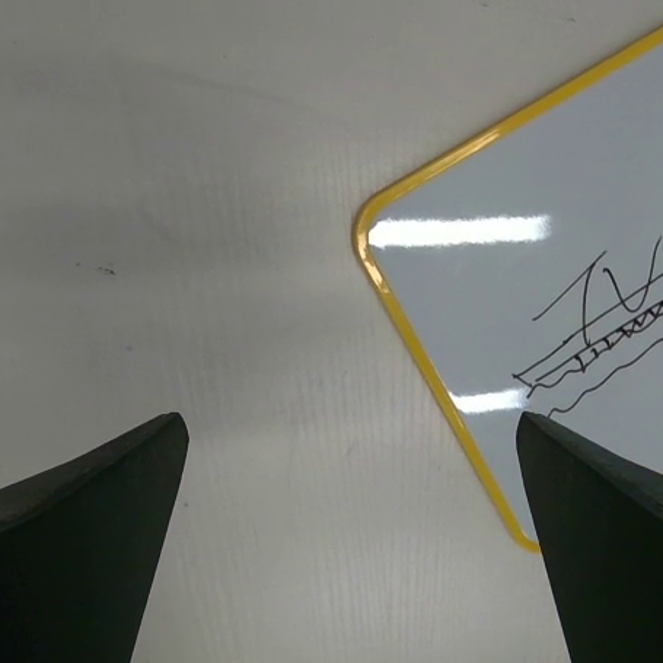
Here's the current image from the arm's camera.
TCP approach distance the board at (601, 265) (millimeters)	125
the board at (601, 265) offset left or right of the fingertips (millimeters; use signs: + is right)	118
